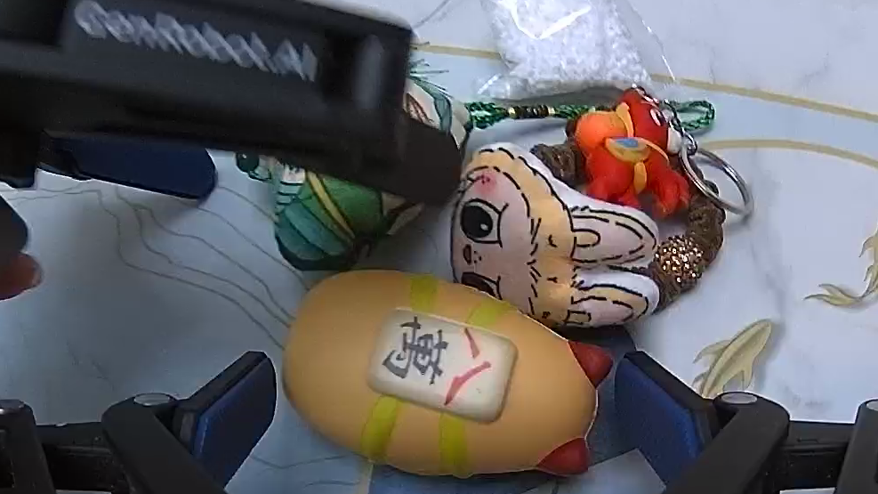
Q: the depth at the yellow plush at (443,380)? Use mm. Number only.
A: 136
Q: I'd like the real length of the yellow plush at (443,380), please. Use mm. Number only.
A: 74
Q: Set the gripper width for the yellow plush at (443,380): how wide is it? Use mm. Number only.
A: 45
